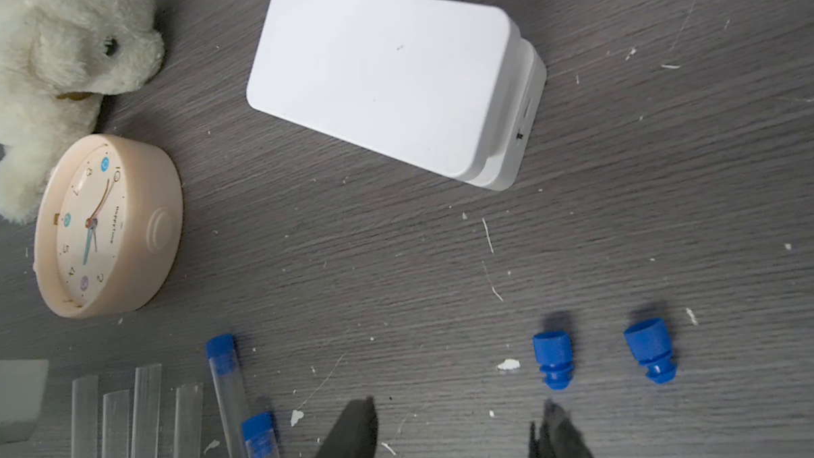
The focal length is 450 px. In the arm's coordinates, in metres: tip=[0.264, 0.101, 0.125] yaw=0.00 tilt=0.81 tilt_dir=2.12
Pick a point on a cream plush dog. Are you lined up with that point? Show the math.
Cream plush dog: at (13, 72)
Going straight down, the gripper lands at: (604, 342)
Gap right in the picture ≈ -0.338 m
Gap up in the picture ≈ 0.140 m
Picture right, in the arm's axes = (cos(yaw), sin(yaw)) = (cos(0.00), sin(0.00)) = (1.000, 0.000)
Picture up, in the arm's axes = (-sin(yaw), cos(yaw)) = (0.000, 1.000)
Move = gap right × picture right + gap up × picture up = -0.338 × (1.000, 0.000) + 0.140 × (0.000, 1.000) = (-0.338, 0.140) m
Goal = tip + move = (0.264, 0.101) + (-0.338, 0.140) = (-0.074, 0.241) m
Length of the move = √((-0.338)² + 0.140²) = 0.366 m
Lined up (within 0.02 m)? 0.366 ≥ 0.02, so no
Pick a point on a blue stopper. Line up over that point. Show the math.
Blue stopper: at (647, 336)
Going straight down, the gripper lands at: (604, 342)
Gap right in the picture ≈ 0.020 m
Gap up in the picture ≈ 0.006 m
Picture right, in the arm's axes = (cos(yaw), sin(yaw)) = (cos(0.00), sin(0.00)) = (1.000, 0.000)
Picture up, in the arm's axes = (-sin(yaw), cos(yaw)) = (0.000, 1.000)
Move = gap right × picture right + gap up × picture up = 0.020 × (1.000, 0.000) + 0.006 × (0.000, 1.000) = (0.020, 0.006) m
Goal = tip + move = (0.264, 0.101) + (0.020, 0.006) = (0.284, 0.107) m
Length of the move = √(0.020² + 0.006²) = 0.021 m
Lined up to begin with (within 0.02 m)? 0.021 ≥ 0.02, so no
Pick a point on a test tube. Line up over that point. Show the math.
Test tube: at (259, 429)
Going straight down, the gripper lands at: (604, 342)
Gap right in the picture ≈ -0.198 m
Gap up in the picture ≈ -0.059 m
Picture right, in the arm's axes = (cos(yaw), sin(yaw)) = (cos(0.00), sin(0.00)) = (1.000, 0.000)
Picture up, in the arm's axes = (-sin(yaw), cos(yaw)) = (0.000, 1.000)
Move = gap right × picture right + gap up × picture up = -0.198 × (1.000, 0.000) + (-0.059) × (0.000, 1.000) = (-0.198, -0.059) m
Goal = tip + move = (0.264, 0.101) + (-0.198, -0.059) = (0.066, 0.042) m
Length of the move = √((-0.198)² + (-0.059)²) = 0.207 m
Lined up to begin with (within 0.02 m)? 0.207 ≥ 0.02, so no
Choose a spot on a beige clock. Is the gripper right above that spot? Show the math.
Beige clock: at (107, 235)
Going straight down, the gripper lands at: (604, 342)
Gap right in the picture ≈ -0.326 m
Gap up in the picture ≈ 0.047 m
Picture right, in the arm's axes = (cos(yaw), sin(yaw)) = (cos(0.00), sin(0.00)) = (1.000, 0.000)
Picture up, in the arm's axes = (-sin(yaw), cos(yaw)) = (0.000, 1.000)
Move = gap right × picture right + gap up × picture up = -0.326 × (1.000, 0.000) + 0.047 × (0.000, 1.000) = (-0.326, 0.047) m
Goal = tip + move = (0.264, 0.101) + (-0.326, 0.047) = (-0.062, 0.148) m
Length of the move = √((-0.326)² + 0.047²) = 0.329 m
Lined up (within 0.02 m)? 0.329 ≥ 0.02, so no
